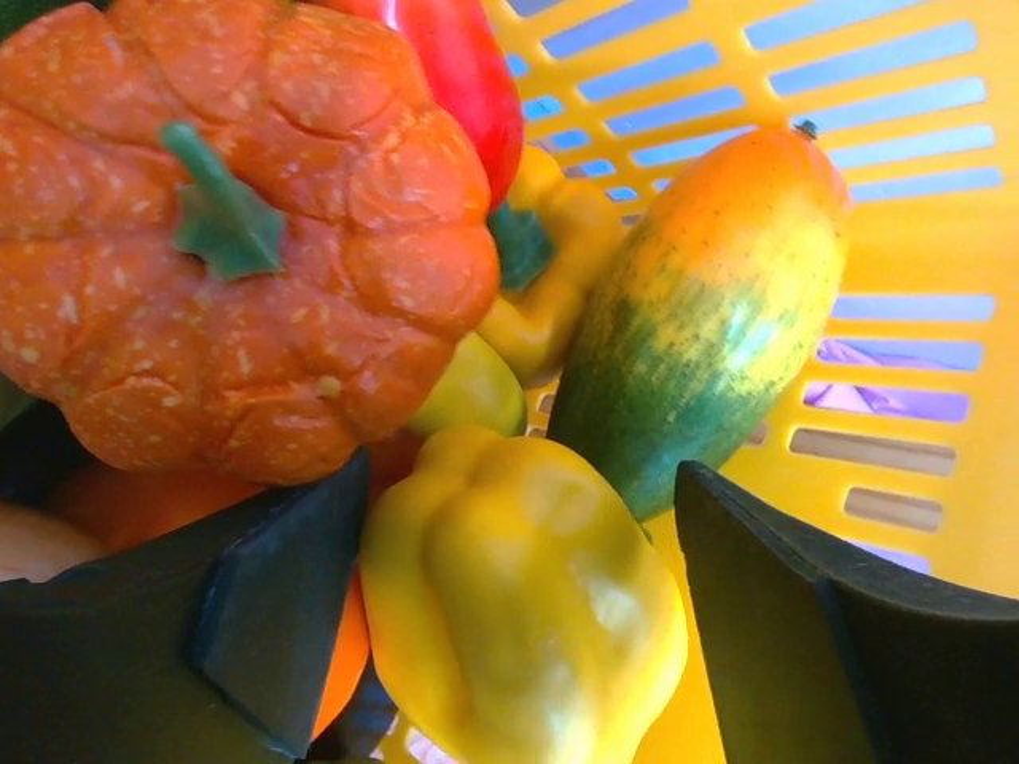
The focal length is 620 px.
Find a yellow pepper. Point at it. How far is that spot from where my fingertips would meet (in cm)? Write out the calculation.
Where the fingertips would meet: pixel (516, 465), depth ≈ 14.9 cm
Yellow pepper: pixel (526, 608), depth ≈ 10.7 cm
Ahead = object depth - fingertip depth = 10.7 - 14.9 = -4.2 cm
Right of the fingertips ≈ 0.2 cm
Down from the fingertips ≈ 2.0 cm
Total distance = √(ahead² + right² + down²) = √((-4.2)² + 0.2² + 2.0²) = 4.7 cm
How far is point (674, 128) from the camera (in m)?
0.18
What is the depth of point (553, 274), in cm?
19.0
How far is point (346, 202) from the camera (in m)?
0.09
